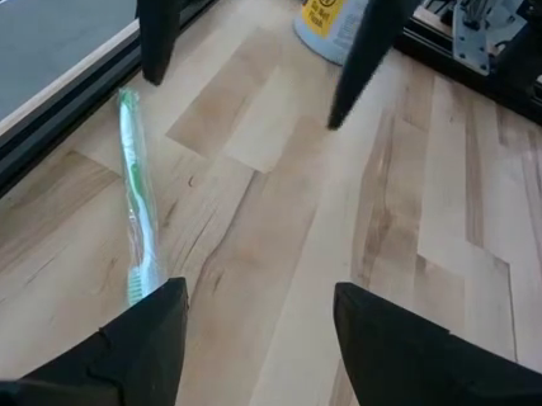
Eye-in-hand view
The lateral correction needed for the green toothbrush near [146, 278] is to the left.
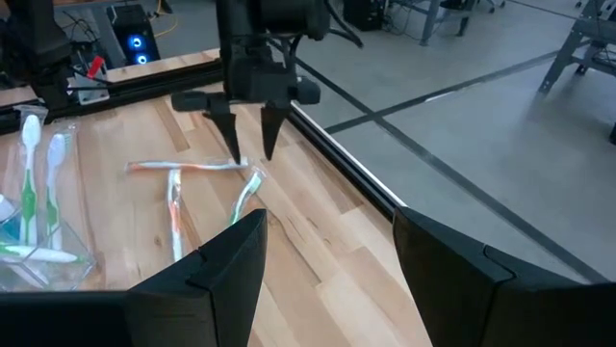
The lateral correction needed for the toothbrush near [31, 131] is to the left.
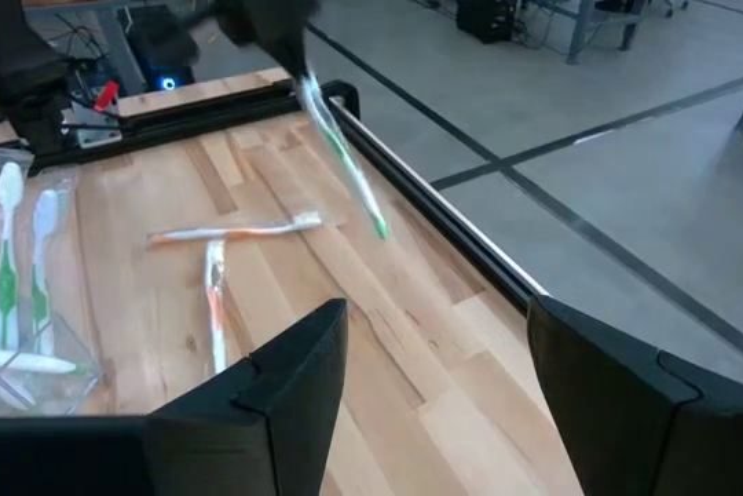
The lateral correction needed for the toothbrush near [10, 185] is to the left.
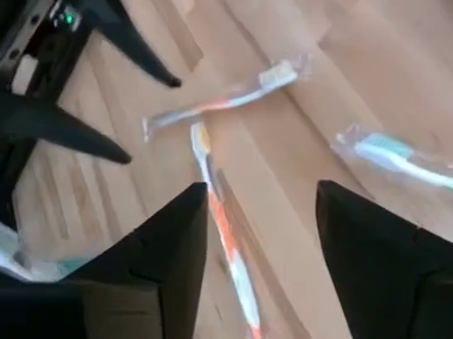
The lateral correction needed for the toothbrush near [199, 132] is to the left.
